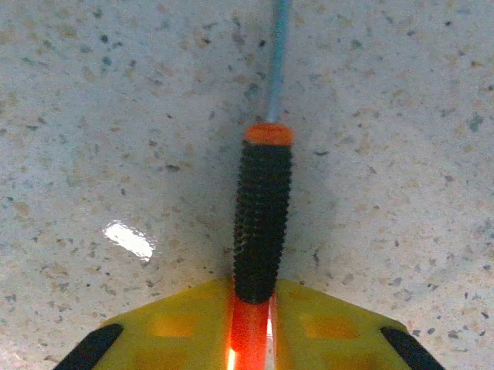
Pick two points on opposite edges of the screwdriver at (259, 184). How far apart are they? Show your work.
True size ≈ 1.2 cm
Opposite edges: (238, 183), (290, 187)
Size in pixels = √((290 − 238)² + (187 − 183)²) = 52 px
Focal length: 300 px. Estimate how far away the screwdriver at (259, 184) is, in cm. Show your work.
Distance from the camera = focal length × true size ÷ size in pixels = 300 × 1.2 ÷ 52 = 6.9 cm
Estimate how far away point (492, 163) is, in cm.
7.8
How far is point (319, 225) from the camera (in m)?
0.084
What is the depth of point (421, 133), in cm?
7.6
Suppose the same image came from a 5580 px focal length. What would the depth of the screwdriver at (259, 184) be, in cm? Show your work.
Distance from the camera = focal length × true size ÷ size in pixels = 5580 × 1.2 ÷ 52 = 128.8 cm
